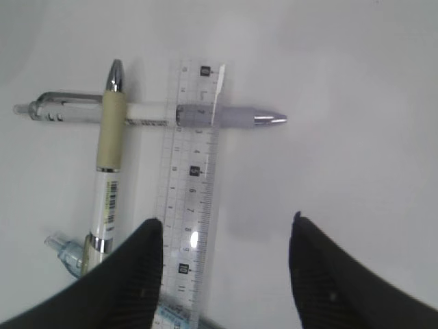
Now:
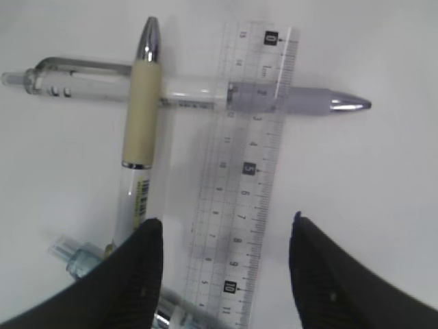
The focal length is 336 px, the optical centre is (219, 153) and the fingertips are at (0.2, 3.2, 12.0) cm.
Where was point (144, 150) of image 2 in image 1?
[112, 157]
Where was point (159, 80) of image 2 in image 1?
[123, 105]
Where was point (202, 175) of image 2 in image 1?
[159, 177]
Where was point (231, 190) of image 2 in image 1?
[182, 189]
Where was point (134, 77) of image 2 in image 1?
[104, 104]
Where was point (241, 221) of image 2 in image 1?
[190, 214]
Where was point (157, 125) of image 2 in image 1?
[122, 138]
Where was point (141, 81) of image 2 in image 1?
[109, 106]
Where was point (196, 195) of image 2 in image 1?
[154, 193]
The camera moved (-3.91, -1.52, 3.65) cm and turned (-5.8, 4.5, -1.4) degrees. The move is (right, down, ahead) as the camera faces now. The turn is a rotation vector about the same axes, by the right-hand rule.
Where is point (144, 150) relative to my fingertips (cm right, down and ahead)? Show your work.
Match in image 1: (112, 157)
Lens distortion: small
Corrected for the turn = (112, 157) rotated by (5.8, -4.5, 1.4) degrees = (82, 119)
Shift in x = 82 − 144 = -62 px
Pixels from centre = 82 − 219 = -137 px
Depth = (focal length × move right − pixels from centre × move ahead) ÷ shift = (336 × (-3.91) − (-137) × 3.65) ÷ (-62) = (-1313.76 − (-500.05)) ÷ (-62) = -813.71 ÷ (-62) = 13.1 cm
Right of the camera = (x − centre x) × depth ÷ focal length = (144 − 219) × 13.1 ÷ 336 = -2.9 cm
Down from the camera = (y − centre y) × depth ÷ focal length = (150 − 153) × 13.1 ÷ 336 = -0.1 cm
Offset = (right, down, depth) − fingertips = (-2.9, -0.1, 13.1) − (0.2, 3.2, 12.0) = (-3.1, -3.3, 1.1) cm
Between the fingers? no
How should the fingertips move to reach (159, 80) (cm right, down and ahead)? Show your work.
Match in image 1: (123, 105)
Lens distortion: small
Corrected for the turn = (123, 105) rotated by (5.8, -4.5, 1.4) degrees = (93, 65)
Shift in x = 93 − 159 = -66 px
Pixels from centre = 93 − 219 = -126 px
Depth = (focal length × move right − pixels from centre × move ahead) ÷ shift = (336 × (-3.91) − (-126) × 3.65) ÷ (-66) = (-1313.76 − (-459.9)) ÷ (-66) = -853.86 ÷ (-66) = 12.9 cm
Right of the camera = (x − centre x) × depth ÷ focal length = (159 − 219) × 12.9 ÷ 336 = -2.3 cm
Down from the camera = (y − centre y) × depth ÷ focal length = (80 − 153) × 12.9 ÷ 336 = -2.8 cm
Offset = (right, down, depth) − fingertips = (-2.3, -2.8, 12.9) − (0.2, 3.2, 12.0) = (-2.5, -6.0, 0.9) cm
Between the fingers? no
